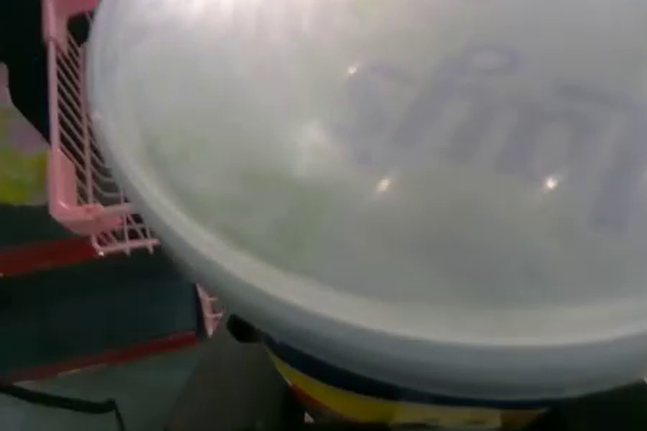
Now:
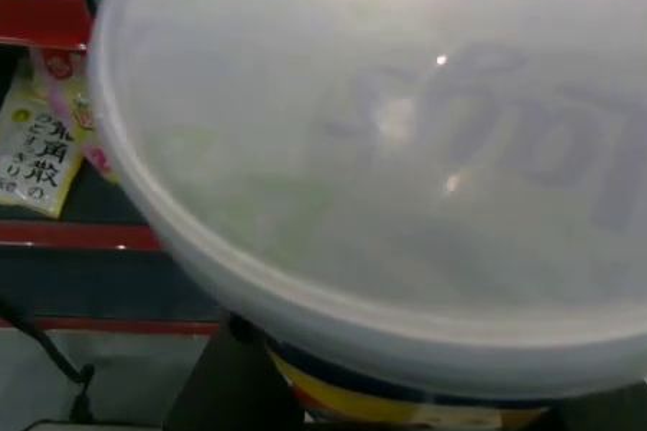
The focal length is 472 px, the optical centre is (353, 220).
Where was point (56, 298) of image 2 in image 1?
[3, 351]
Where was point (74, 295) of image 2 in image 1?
[21, 344]
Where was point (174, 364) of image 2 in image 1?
[150, 391]
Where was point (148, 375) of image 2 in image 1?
[125, 409]
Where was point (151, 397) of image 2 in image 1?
[133, 430]
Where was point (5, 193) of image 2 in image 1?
out of view
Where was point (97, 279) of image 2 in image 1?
[42, 321]
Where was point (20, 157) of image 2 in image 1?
out of view
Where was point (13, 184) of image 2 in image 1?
out of view
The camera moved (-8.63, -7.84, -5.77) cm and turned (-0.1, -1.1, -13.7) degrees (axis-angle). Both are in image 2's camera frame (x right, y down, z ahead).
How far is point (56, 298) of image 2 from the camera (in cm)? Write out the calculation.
Same point in image 1: (3, 351)
Lens distortion: small
Without the rotation = (3, 351) rotated by (0.1, 1.1, 13.7) degrees = (-4, 264)
Disparity in x = -4 − 56 = -60 px
Pixels from centre = -4 − 353 = -357 px
Depth = (focal length × move right − pixels from centre × move ahead) / disparity = (472 × (-8.63) − (-357) × (-5.77)) / (-60) = (-4073.36 − 2059.89) / (-60) = -6133.25 / (-60) = 102.2 cm
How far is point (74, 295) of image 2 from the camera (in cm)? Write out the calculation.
Same point in image 1: (21, 344)
Lens distortion: small
Without the rotation = (21, 344) rotated by (0.1, 1.1, 13.7) degrees = (15, 262)
Disparity in x = 15 − 74 = -59 px
Pixels from centre = 15 − 353 = -338 px
Depth = (focal length × move right − pixels from centre × move ahead) / disparity = (472 × (-8.63) − (-338) × (-5.77)) / (-59) = (-4073.36 − 1950.26) / (-59) = -6023.62 / (-59) = 102.1 cm
